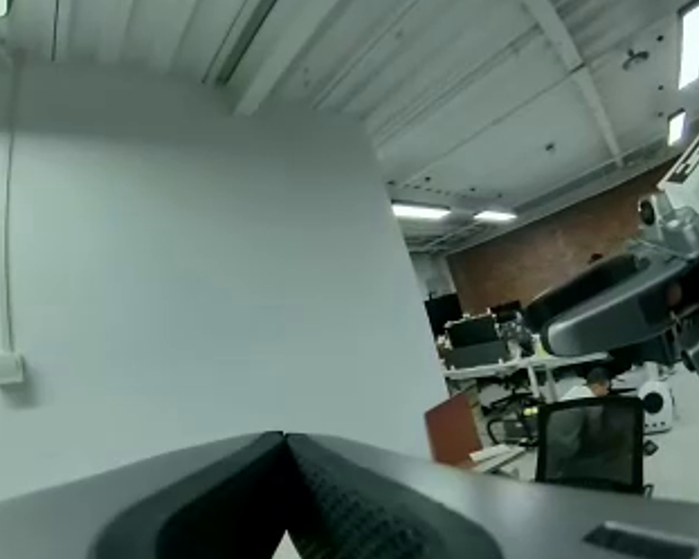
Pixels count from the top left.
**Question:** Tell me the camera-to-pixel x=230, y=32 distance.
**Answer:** about 1.26 m

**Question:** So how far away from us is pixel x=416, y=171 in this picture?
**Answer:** about 3.48 m

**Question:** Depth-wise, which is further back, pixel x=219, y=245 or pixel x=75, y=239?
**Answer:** pixel x=219, y=245

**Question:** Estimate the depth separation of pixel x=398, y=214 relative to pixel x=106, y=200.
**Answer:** about 2.18 m

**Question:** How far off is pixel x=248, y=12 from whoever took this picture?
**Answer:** about 1.19 m

